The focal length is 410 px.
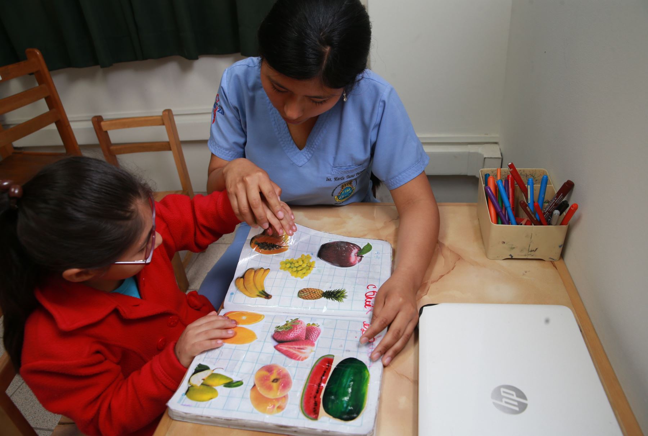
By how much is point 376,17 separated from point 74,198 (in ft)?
3.75

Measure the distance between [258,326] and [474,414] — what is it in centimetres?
32

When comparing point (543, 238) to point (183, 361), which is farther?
point (543, 238)

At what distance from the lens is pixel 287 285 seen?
28.0 inches

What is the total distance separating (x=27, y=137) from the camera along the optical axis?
2109 mm

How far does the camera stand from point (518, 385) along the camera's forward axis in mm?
508

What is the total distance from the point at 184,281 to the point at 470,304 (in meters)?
1.31

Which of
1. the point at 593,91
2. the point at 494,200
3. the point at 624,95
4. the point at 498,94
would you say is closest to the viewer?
the point at 624,95

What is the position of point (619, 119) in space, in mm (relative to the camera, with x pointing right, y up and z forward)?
(393, 131, 551)

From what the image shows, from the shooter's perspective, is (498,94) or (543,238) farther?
(498,94)

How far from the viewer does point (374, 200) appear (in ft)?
3.77

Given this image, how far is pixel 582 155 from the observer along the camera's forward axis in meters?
0.67

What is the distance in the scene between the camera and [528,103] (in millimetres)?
1095

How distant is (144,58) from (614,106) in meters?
1.76

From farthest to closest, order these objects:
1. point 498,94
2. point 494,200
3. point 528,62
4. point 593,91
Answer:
point 498,94
point 528,62
point 494,200
point 593,91

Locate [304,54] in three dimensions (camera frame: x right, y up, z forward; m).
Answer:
(-0.03, 0.25, 0.64)

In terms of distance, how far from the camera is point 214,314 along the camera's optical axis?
0.67m

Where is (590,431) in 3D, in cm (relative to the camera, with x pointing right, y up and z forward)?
(29, -23, 46)

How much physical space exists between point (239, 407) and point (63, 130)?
1615 millimetres

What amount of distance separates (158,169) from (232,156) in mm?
1377

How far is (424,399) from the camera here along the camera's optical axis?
51 cm

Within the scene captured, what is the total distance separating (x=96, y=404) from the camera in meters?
0.61

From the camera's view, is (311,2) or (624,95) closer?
(624,95)
